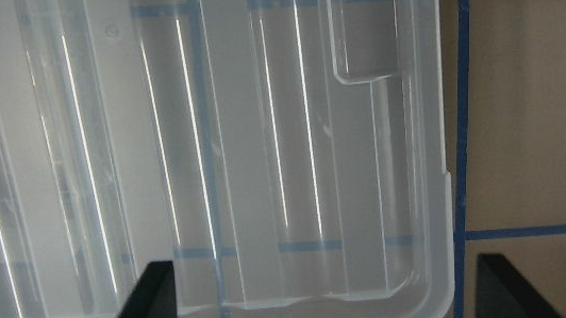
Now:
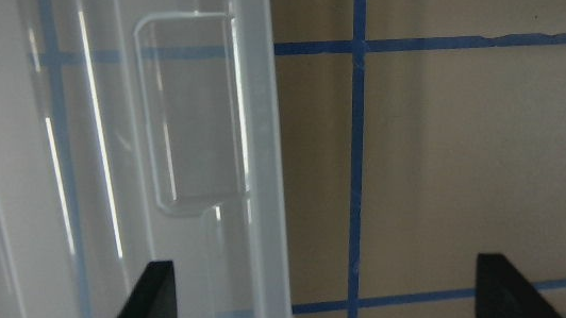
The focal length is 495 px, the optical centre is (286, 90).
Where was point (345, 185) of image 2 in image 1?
[452, 121]
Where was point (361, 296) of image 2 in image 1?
[468, 228]
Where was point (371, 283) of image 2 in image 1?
[478, 216]
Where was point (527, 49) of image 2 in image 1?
out of view
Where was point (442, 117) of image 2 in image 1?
[543, 55]
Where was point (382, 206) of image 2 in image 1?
[487, 142]
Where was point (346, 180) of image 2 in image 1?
[453, 116]
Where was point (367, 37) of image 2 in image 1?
out of view
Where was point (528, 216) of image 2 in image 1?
out of view
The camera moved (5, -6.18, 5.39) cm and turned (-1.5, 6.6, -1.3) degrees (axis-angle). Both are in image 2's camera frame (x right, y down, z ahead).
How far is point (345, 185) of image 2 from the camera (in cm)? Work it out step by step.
Match in image 1: (452, 121)
Lens distortion: small
With the camera's turn undone = (452, 121) rotated by (1.5, -6.6, 1.3) degrees = (390, 110)
Parallax in y = 110 − 185 = -75 px
Pixels from centre = 110 − 90 = 20 px
Depth = (focal length × move down − pixels from centre × move ahead) ÷ parallax = (495 × (-6.18) − 20 × 5.39) ÷ (-75) = (-3059.1 − 107.8) ÷ (-75) = -3166.9 ÷ (-75) = 42.2 cm
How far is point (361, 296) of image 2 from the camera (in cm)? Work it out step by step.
Match in image 1: (468, 228)
Lens distortion: small
With the camera's turn undone = (468, 228) rotated by (1.5, -6.6, 1.3) degrees = (402, 213)
Parallax in y = 213 − 296 = -83 px
Pixels from centre = 213 − 90 = 123 px
Depth = (focal length × move down − pixels from centre × move ahead) ÷ parallax = (495 × (-6.18) − 123 × 5.39) ÷ (-83) = (-3059.1 − 662.97) ÷ (-83) = -3722.07 ÷ (-83) = 44.8 cm
